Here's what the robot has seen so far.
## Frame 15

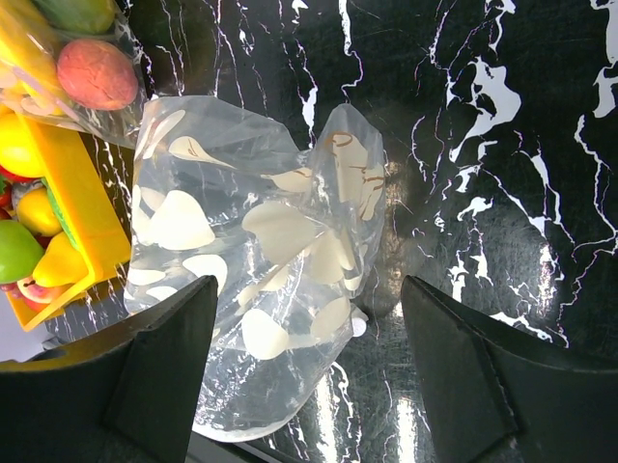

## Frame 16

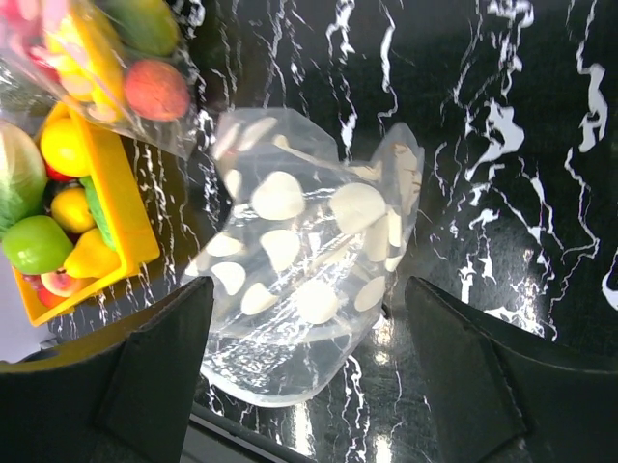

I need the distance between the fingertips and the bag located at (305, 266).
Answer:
2.8 in
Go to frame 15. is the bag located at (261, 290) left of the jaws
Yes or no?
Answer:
yes
